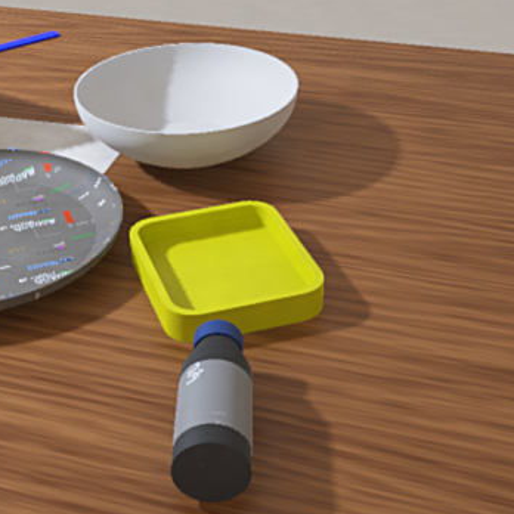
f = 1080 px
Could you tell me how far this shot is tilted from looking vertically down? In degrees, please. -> 58°
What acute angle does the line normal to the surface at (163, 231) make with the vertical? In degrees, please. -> 89°
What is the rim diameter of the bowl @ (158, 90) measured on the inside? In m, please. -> 0.182 m
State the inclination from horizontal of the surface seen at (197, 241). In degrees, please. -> 1°
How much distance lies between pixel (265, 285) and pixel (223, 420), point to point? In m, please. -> 0.188 m
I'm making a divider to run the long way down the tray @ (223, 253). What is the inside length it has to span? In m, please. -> 0.118 m
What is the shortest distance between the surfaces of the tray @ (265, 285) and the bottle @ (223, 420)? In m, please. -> 0.026 m
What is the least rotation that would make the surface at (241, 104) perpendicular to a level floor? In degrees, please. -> 55°
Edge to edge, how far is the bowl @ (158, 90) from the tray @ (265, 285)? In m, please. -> 0.055 m
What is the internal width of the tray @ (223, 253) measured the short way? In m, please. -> 0.099 m
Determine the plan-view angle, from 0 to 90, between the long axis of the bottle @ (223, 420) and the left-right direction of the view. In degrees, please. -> 90°
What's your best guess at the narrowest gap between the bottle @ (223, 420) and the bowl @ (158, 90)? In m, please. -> 0.214 m
